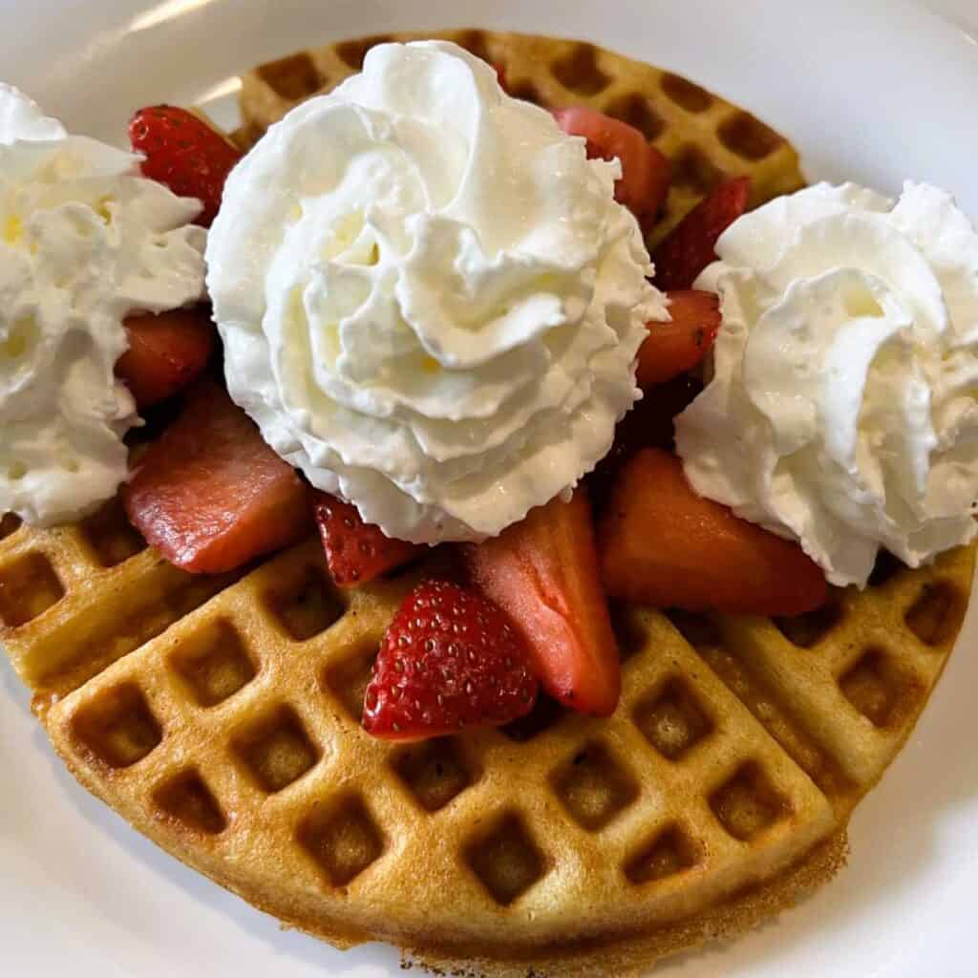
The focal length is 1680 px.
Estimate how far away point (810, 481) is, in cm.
29.1
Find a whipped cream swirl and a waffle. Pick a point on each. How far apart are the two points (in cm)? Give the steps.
Whipped cream swirl: pixel (431, 296), depth ≈ 26.4 cm
Waffle: pixel (561, 85), depth ≈ 35.6 cm
Difference in the image plane ≈ 6.0 cm
Depth difference = 35.6 - 26.4 = 9.2 cm
Total distance = √(difference in the image plane² + depth difference²) = √(6.0² + 9.2²) = 11.0 cm
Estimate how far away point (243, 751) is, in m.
0.294
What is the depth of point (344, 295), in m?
0.267
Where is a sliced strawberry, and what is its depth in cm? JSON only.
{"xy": [697, 548], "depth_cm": 29.0}
